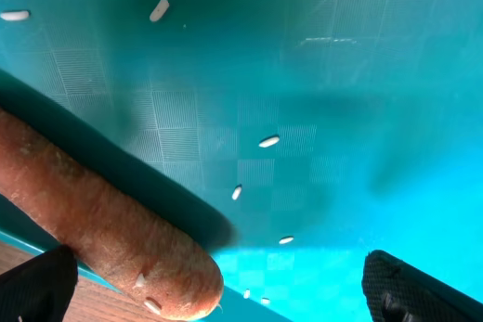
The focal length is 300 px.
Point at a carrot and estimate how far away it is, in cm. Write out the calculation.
Location: (137, 251)
Endpoints: (39, 225), (80, 166)
Span in pixels = √((80 - 39)² + (225 - 166)²) = 72 px
Physical span ≈ 2.1 cm
Depth = focal length × physical span / span in pixels = 300 × 2.1 / 72 = 8.8 cm
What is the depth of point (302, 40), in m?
0.082
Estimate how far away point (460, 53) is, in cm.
8.5
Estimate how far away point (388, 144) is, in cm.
10.1
